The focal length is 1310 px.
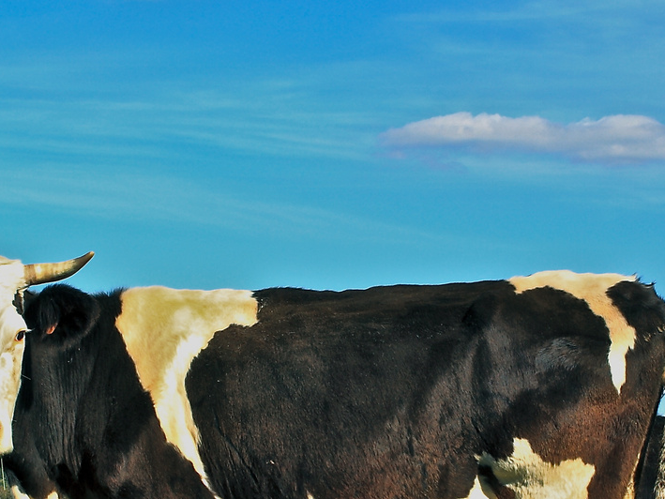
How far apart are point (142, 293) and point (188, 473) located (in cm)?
141

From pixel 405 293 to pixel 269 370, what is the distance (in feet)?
3.53

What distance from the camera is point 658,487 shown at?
340 inches

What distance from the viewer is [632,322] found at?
8.19 metres

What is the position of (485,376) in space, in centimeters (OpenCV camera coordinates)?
(92, 77, 790)

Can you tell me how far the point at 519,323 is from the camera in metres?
8.04

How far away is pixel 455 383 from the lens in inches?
310

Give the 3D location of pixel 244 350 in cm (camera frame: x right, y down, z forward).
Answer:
(-54, 62, 804)

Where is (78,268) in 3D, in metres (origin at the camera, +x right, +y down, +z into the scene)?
(-1.63, 0.12, 8.33)

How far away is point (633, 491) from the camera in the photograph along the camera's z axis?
827 centimetres

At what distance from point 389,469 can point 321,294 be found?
133 centimetres

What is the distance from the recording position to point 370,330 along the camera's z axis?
8081 mm

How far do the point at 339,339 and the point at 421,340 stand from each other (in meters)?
0.50

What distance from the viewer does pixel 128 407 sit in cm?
785

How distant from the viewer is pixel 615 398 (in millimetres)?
7954

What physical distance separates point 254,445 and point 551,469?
1762mm

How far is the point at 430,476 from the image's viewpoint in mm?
7767

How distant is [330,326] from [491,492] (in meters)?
1.40
